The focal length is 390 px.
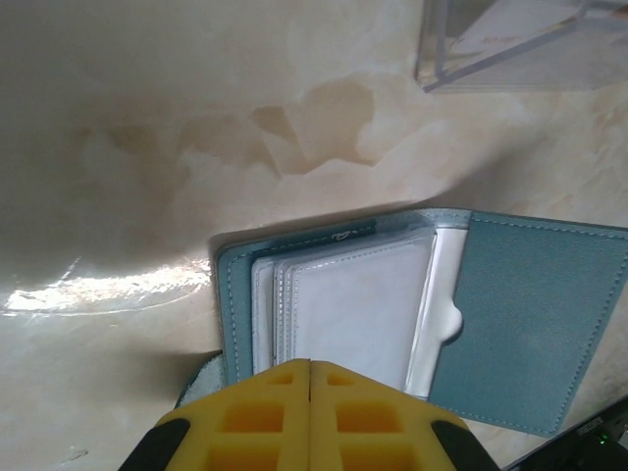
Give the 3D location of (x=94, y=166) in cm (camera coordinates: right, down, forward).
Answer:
(-5.1, -1.7, 9.2)

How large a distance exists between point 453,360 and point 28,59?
0.181 m

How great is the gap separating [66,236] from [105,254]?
0.010m

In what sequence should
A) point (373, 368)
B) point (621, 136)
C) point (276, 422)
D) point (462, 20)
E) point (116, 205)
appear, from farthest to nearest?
point (621, 136)
point (373, 368)
point (462, 20)
point (116, 205)
point (276, 422)

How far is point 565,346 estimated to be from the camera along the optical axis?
0.154m

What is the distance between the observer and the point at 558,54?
151 millimetres

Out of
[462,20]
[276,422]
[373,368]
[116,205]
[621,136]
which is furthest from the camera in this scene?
[621,136]

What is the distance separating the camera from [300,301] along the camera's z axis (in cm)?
12.2

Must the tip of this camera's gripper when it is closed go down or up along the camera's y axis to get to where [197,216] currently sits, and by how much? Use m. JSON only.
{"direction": "up", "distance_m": 0.041}

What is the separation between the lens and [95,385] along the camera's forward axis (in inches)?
4.53

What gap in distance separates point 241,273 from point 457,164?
0.093 meters

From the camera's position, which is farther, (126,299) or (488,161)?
(488,161)

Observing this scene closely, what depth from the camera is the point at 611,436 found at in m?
0.393

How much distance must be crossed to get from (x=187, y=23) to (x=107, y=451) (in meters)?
0.132

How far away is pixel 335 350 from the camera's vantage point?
139 mm

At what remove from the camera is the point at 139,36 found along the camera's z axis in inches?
3.37

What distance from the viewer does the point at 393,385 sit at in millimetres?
166

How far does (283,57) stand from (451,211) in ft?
0.284

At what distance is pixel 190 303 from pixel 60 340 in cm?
3.6

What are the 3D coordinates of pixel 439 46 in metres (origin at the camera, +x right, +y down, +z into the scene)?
(0.042, -0.062, 0.124)

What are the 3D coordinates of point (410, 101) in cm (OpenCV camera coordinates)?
(3.4, -4.5, 12.7)

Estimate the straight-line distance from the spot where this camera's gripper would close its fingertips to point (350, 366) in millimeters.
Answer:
58

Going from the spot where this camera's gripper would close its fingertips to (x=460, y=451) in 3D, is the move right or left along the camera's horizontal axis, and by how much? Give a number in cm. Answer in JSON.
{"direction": "right", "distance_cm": 2.2}

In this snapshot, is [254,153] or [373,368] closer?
[254,153]

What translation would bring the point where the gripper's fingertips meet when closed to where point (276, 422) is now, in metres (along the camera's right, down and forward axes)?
(-0.007, 0.001, -0.021)

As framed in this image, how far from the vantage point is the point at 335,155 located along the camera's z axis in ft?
0.401

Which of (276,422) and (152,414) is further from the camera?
(152,414)
